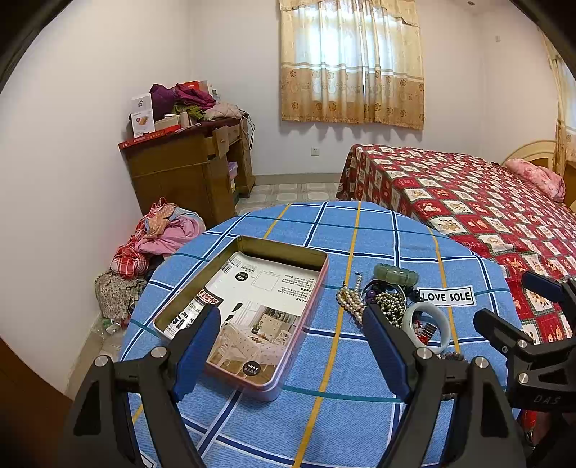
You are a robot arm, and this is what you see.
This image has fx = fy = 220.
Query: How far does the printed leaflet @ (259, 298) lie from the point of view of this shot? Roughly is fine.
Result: Approximately 0.3 m.
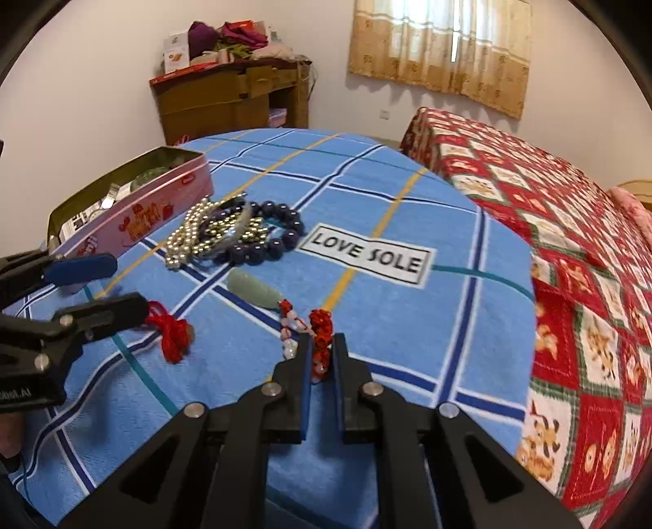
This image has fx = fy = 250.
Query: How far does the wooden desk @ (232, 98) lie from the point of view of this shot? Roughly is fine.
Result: Approximately 0.9 m.
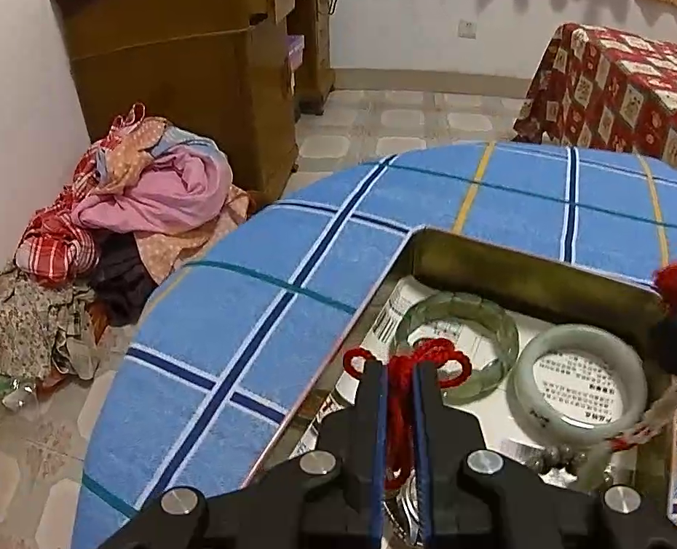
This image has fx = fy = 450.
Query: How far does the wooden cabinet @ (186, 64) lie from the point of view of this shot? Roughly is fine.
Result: Approximately 1.0 m.
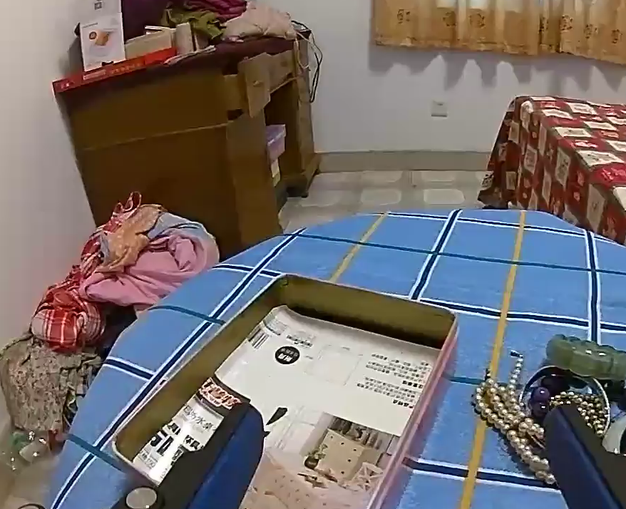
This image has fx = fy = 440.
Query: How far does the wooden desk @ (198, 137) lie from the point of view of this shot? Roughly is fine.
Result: Approximately 1.2 m.
